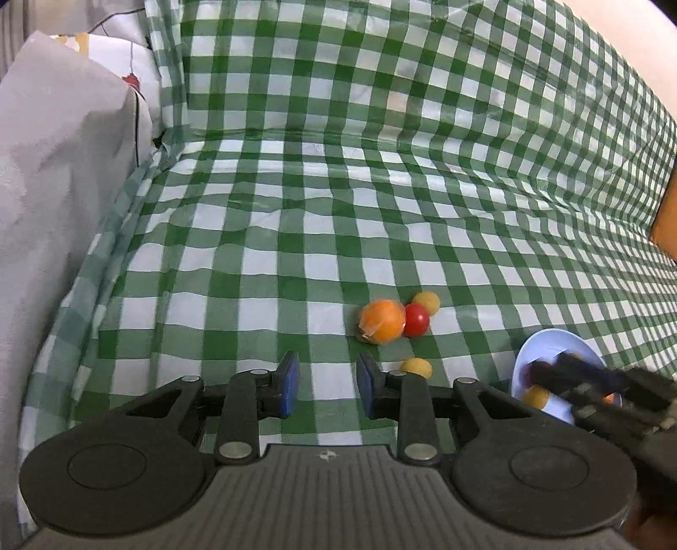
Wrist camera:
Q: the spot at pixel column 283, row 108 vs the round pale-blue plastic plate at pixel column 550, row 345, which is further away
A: the spot at pixel column 283, row 108
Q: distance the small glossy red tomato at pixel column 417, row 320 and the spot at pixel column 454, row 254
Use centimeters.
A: 13 cm
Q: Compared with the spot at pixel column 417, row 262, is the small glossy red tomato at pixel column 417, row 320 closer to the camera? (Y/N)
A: Y
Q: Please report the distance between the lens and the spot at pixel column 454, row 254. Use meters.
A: 0.36 m
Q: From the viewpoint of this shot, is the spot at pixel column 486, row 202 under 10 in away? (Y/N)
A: N
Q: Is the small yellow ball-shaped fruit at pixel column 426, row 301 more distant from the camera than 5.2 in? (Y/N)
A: Y
